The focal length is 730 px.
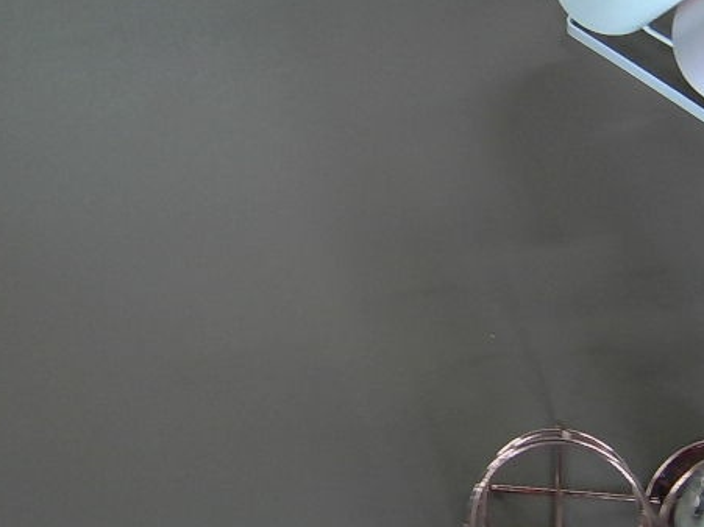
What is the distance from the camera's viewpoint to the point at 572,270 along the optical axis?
462 millimetres

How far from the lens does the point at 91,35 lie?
59.1cm

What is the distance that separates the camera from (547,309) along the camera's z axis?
1.519 feet

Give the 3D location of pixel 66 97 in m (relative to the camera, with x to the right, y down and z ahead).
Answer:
(-0.222, -0.130, 0.588)

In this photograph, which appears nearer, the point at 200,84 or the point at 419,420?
the point at 419,420

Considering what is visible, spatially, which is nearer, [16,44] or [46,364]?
[46,364]

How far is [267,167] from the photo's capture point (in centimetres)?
53.3

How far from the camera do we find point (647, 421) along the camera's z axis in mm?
436

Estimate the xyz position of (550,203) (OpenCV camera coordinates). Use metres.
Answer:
(0.131, -0.040, 0.472)

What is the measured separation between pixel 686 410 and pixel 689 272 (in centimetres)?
8.6

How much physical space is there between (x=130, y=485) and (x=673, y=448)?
367 mm

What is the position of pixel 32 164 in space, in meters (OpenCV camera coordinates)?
(-0.248, -0.077, 0.588)

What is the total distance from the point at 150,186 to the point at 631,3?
357 mm

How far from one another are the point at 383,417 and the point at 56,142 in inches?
13.12

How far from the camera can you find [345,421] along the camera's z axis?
48.8cm

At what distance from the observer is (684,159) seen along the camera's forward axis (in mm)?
452

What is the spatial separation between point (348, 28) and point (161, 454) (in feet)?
1.092

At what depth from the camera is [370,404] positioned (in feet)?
1.593

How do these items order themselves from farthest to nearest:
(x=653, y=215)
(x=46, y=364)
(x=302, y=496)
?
(x=46, y=364), (x=302, y=496), (x=653, y=215)

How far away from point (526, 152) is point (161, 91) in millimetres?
280

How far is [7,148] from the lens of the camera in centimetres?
59.6

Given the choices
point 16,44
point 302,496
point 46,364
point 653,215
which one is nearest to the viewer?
point 653,215

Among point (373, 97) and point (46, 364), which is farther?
point (46, 364)
